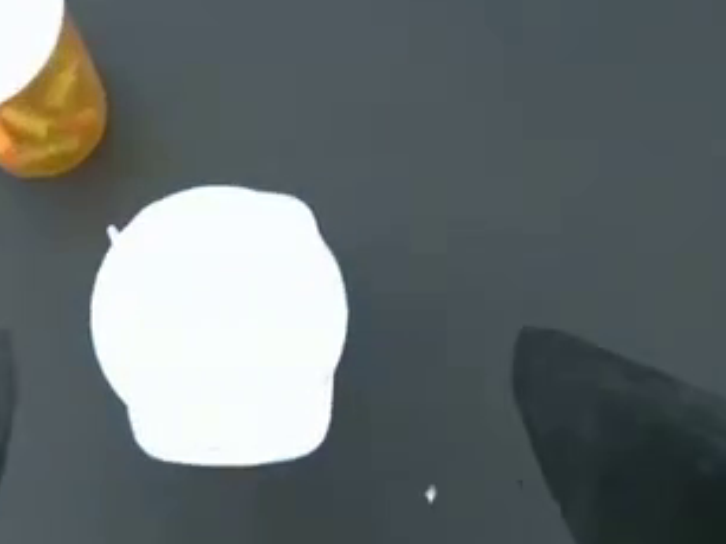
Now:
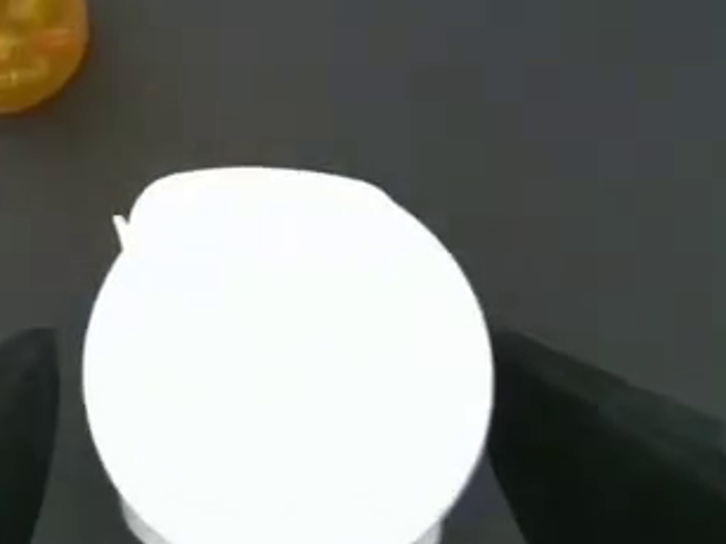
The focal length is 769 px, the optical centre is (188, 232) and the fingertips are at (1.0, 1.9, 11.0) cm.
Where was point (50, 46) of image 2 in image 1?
[79, 124]
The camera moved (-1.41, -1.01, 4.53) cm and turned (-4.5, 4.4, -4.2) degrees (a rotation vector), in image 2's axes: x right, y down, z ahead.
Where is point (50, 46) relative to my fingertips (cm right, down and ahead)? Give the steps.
In image 1: (79, 124)
Lens distortion: small
Corrected for the turn = (79, 124) rotated by (4.5, -4.4, 4.2) degrees = (27, 50)
Disparity in x = 27 - 50 = -23 px
Pixels from centre = 27 - 188 = -161 px
Depth = (focal length * move right - pixels from centre * move ahead) / disparity = (769 * (-1.41) - (-161) * 4.53) / (-23) = (-1084.29 - (-729.33)) / (-23) = -354.96 / (-23) = 15.4 cm
Right of the camera = (x - centre x) * depth / focal length = (50 - 188) * 15.4 / 769 = -2.8 cm
Down from the camera = (y - centre y) * depth / focal length = (46 - 232) * 15.4 / 769 = -3.7 cm
From the fingertips = (right, down, depth) - fingertips = (-2.8, -3.7, 15.4) - (1.0, 1.9, 11.0) = (-3.8, -5.6, 4.4) cm
If I closed now, would that point be between the fingertips? no
